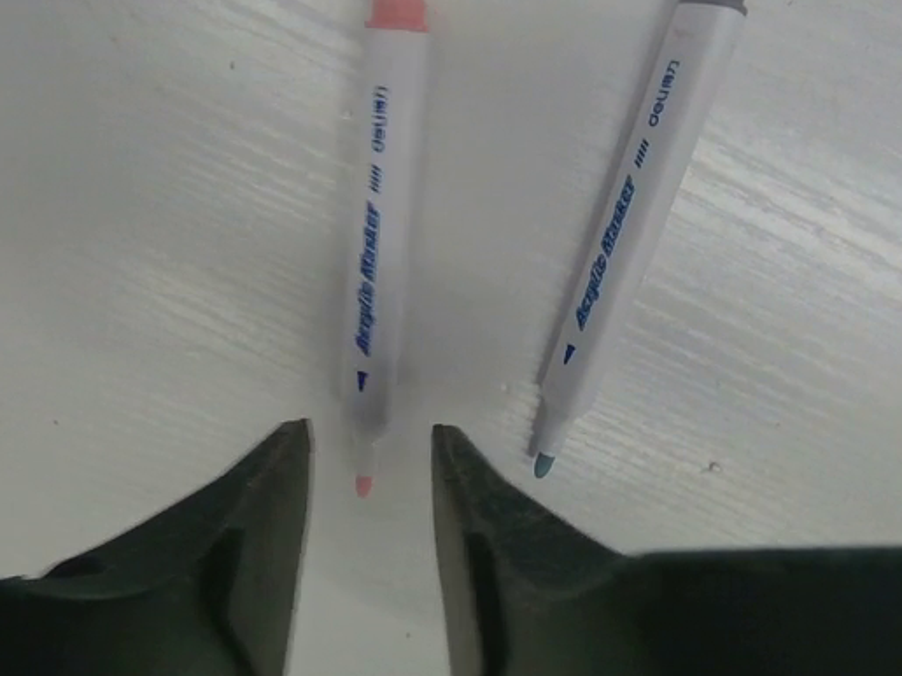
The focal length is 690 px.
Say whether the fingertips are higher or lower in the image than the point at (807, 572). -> higher
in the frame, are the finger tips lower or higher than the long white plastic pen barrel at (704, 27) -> lower
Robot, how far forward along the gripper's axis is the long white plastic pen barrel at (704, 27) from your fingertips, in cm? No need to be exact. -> 5
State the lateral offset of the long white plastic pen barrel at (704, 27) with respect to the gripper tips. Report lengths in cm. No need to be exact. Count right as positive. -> 6
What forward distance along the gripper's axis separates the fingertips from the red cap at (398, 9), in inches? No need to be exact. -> 2
